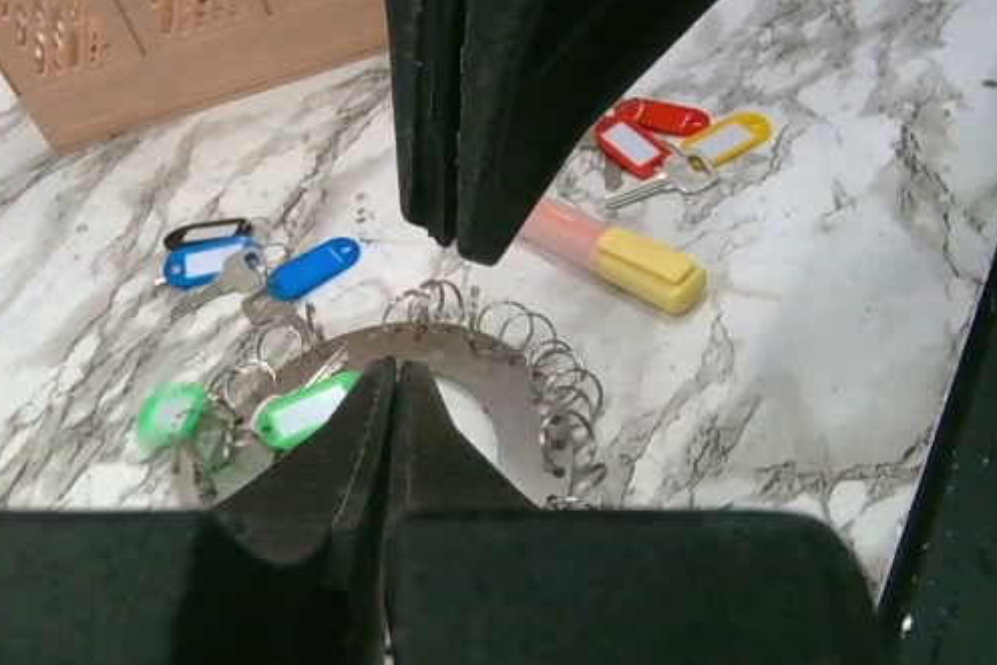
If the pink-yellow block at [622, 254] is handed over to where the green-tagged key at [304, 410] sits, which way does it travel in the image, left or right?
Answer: left
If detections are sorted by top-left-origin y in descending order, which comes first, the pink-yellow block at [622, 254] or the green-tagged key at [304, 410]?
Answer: the green-tagged key
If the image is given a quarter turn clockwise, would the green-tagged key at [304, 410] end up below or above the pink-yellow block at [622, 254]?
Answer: above
